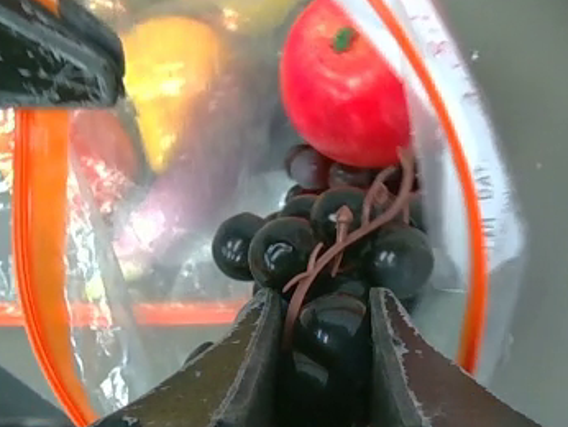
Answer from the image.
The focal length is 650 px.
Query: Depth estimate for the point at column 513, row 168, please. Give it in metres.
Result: Maybe 0.350 metres.
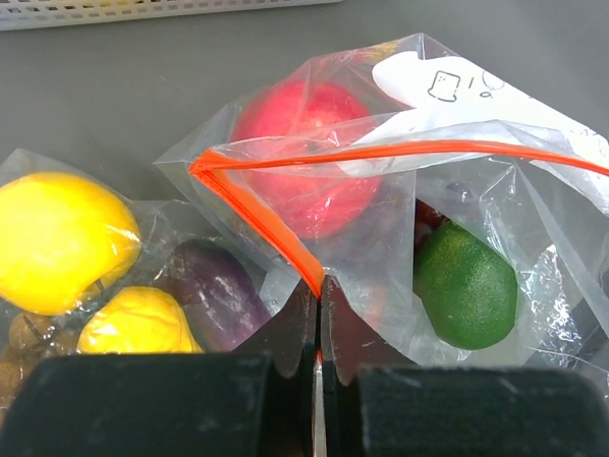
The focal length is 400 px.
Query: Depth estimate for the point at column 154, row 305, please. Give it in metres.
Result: Maybe 0.226 metres.
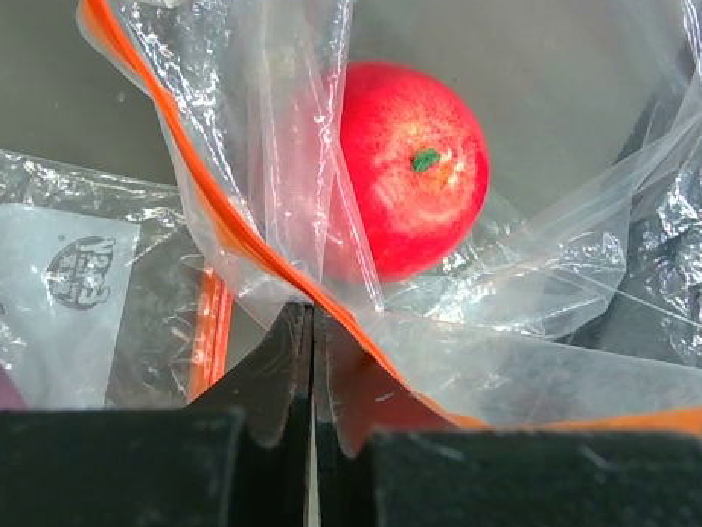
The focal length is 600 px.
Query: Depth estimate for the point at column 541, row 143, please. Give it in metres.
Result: Maybe 0.318 metres.
